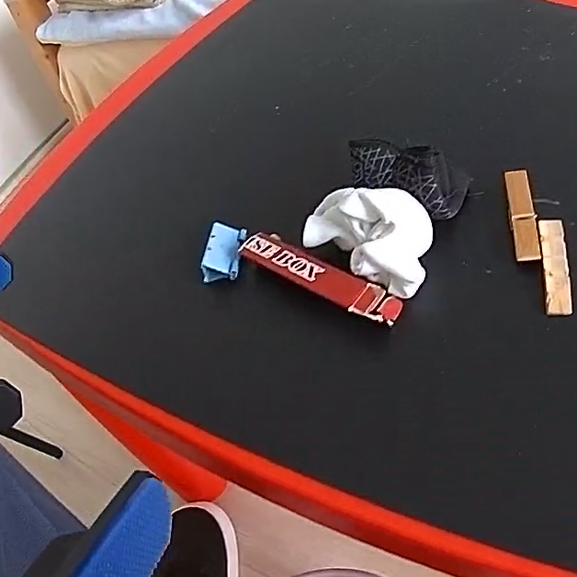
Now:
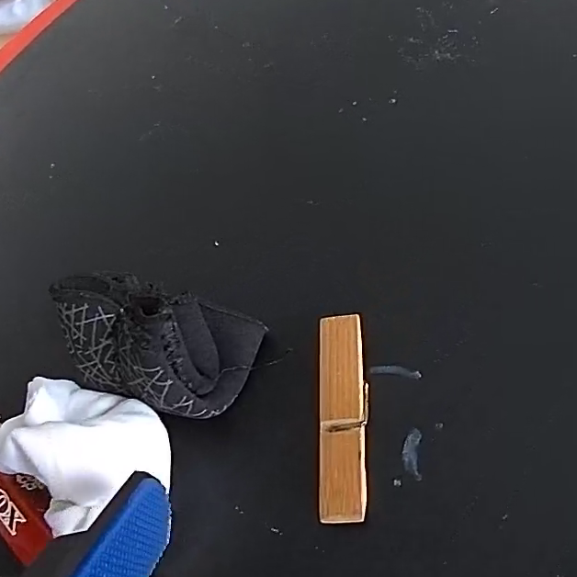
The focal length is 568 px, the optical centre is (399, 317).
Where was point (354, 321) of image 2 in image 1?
[524, 173]
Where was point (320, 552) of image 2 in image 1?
[520, 279]
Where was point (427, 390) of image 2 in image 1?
[564, 209]
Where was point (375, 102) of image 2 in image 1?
[509, 81]
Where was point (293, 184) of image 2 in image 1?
[468, 119]
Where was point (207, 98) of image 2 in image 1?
[393, 74]
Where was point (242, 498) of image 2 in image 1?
[466, 258]
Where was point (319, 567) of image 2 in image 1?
[517, 286]
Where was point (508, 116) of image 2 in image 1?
out of view
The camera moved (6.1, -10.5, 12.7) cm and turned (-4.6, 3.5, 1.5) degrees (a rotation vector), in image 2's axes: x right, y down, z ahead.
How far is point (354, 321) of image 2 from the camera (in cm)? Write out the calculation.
In image 1: (524, 173)
Lens distortion: too large to triangulate
Depth by eye: about 16.5 cm
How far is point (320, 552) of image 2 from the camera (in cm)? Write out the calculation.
In image 1: (520, 279)
Lens distortion: too large to triangulate
Depth by eye: about 14.3 cm
